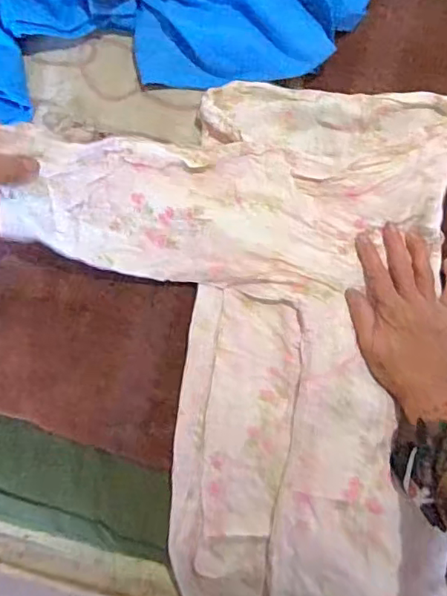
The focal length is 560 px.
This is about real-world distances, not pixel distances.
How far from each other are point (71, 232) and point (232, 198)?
0.160 metres

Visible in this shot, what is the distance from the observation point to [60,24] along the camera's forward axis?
61.7 centimetres

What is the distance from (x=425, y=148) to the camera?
534mm

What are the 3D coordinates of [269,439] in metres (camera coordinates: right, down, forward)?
(0.048, 0.128, 0.554)

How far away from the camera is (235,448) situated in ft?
1.839

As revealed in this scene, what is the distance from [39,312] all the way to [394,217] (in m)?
0.377

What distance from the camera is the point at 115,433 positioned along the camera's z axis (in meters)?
0.585

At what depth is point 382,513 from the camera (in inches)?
20.89

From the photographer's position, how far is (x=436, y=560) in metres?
0.543

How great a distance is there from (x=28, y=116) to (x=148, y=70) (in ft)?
0.470

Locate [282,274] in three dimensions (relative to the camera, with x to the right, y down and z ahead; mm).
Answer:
(61, -28, 549)

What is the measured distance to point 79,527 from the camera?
62.6cm

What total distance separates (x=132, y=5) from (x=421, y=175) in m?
0.367

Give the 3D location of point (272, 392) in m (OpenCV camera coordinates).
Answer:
(0.051, 0.085, 0.554)

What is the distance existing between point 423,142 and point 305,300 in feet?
0.665

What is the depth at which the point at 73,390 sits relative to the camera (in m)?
0.588

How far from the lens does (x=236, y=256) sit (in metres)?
0.556

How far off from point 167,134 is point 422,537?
0.482 meters
